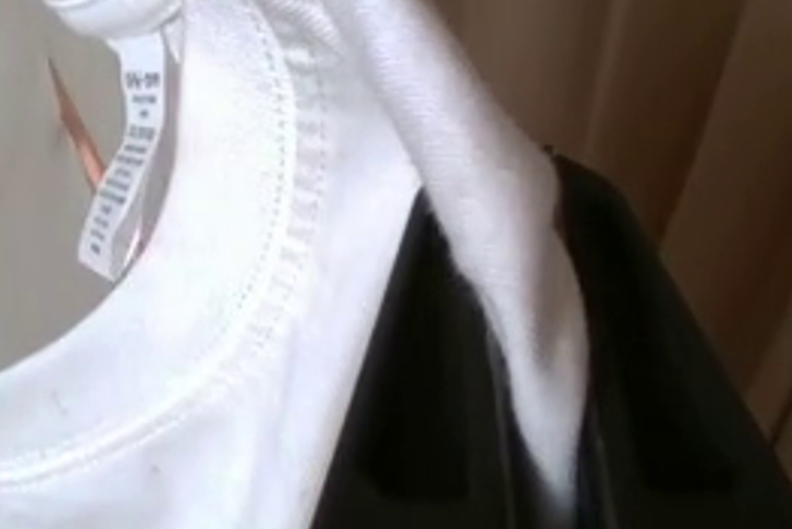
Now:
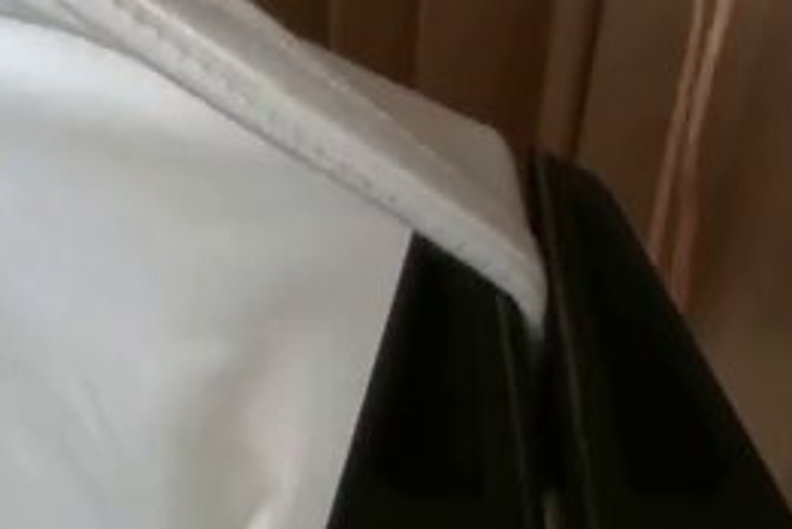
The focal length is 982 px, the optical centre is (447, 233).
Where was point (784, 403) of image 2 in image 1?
out of view
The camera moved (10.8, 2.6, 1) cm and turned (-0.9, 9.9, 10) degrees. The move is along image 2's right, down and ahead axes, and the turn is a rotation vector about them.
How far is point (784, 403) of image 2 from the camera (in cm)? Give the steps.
Match in image 1: out of view, so can't triangulate
Depth: about 108.5 cm
